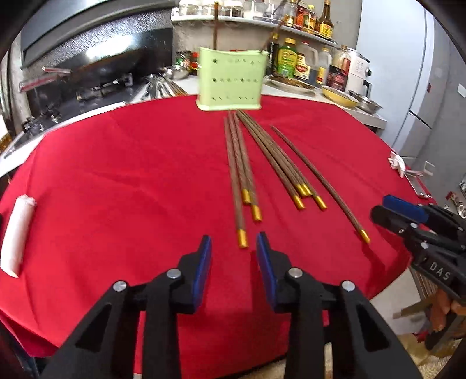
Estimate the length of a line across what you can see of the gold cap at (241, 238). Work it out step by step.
Real span ≈ 1.7 cm
Edge pixels: (240, 229), (243, 248)
Apparent span = √((243 − 240)² + (248 − 229)²) = 19 px
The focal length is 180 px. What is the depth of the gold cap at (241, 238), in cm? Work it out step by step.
Depth = focal length × real span ÷ apparent span = 180 × 1.7 ÷ 19 = 16.1 cm
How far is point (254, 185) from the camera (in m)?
0.200
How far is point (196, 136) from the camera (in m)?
0.264
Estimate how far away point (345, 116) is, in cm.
44.3
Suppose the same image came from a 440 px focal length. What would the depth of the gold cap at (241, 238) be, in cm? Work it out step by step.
Depth = focal length × real span ÷ apparent span = 440 × 1.7 ÷ 19 = 39.4 cm
